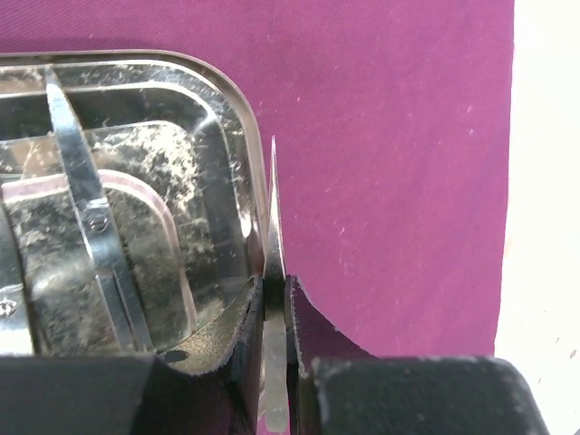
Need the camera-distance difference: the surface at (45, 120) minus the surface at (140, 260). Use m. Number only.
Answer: -0.025
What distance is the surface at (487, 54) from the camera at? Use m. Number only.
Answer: 0.206
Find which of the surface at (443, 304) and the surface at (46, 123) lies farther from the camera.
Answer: surface at (443, 304)
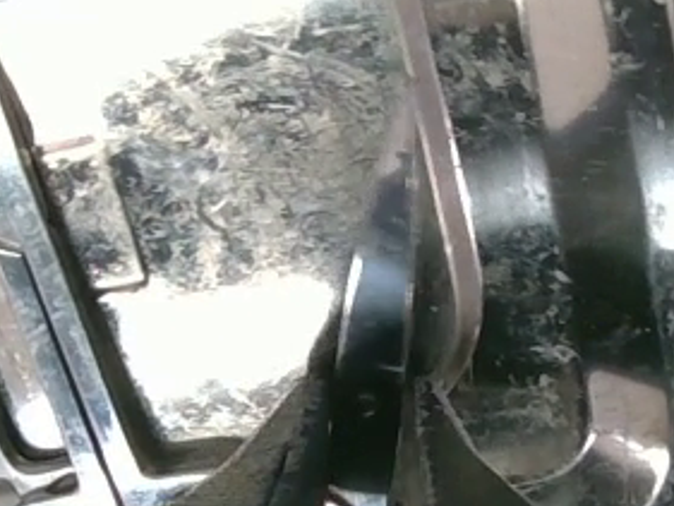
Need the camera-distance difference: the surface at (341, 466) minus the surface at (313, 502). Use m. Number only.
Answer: 0.033
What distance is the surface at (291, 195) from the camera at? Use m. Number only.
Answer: 0.142
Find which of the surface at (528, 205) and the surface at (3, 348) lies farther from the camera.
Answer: surface at (3, 348)
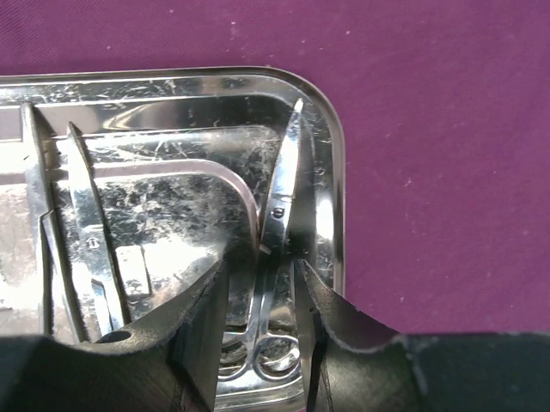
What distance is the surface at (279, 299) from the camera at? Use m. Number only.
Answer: 0.160
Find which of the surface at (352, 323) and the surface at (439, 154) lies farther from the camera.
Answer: surface at (439, 154)
